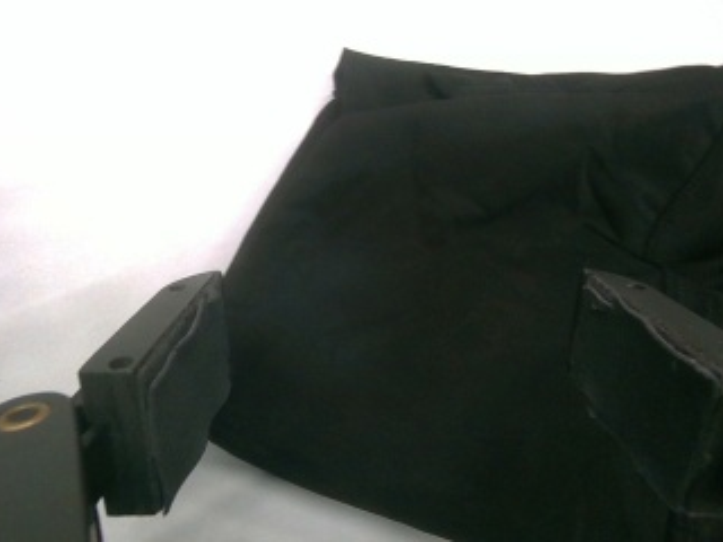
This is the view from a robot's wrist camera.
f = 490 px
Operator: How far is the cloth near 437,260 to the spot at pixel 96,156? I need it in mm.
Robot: Straight line: 110 millimetres.
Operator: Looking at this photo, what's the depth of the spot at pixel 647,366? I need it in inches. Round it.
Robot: 3 inches, roughly.
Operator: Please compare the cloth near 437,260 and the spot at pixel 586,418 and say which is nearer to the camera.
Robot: Going with the spot at pixel 586,418.
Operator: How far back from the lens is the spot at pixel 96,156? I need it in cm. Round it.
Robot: Close to 15 centimetres.
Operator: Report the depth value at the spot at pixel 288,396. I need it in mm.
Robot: Approximately 111 millimetres.
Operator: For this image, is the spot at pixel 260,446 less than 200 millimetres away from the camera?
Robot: Yes
